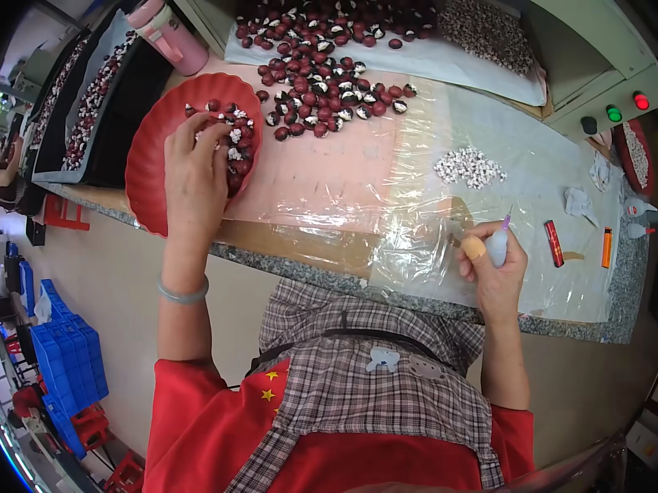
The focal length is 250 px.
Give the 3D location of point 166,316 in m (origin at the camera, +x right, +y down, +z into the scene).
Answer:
(-0.194, 0.082, 0.249)

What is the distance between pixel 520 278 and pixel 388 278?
0.538ft

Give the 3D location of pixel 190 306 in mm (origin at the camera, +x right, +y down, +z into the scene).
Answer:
(-160, 68, 255)

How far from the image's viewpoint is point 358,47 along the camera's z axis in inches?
11.57

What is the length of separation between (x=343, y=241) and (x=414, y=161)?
0.463 feet

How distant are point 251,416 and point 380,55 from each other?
0.474 meters

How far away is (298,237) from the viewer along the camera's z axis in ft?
1.060

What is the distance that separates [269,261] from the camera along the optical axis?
1.098ft

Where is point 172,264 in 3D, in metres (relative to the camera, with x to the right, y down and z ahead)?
(-0.168, 0.018, 0.232)

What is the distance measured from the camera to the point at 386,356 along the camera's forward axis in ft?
0.813

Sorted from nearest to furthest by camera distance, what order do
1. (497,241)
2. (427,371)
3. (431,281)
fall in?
1. (497,241)
2. (427,371)
3. (431,281)

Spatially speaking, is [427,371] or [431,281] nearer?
[427,371]

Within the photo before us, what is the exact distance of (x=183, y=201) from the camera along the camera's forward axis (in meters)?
0.211

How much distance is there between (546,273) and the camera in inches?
11.31

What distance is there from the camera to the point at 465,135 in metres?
0.299

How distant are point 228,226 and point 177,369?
0.207 meters

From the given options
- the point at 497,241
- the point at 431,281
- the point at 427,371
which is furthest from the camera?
the point at 431,281

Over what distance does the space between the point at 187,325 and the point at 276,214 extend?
18.1 cm

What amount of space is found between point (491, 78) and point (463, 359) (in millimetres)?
500

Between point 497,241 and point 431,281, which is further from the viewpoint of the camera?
point 431,281

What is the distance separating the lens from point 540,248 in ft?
0.949

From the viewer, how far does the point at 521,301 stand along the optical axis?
298mm

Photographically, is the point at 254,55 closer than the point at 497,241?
No
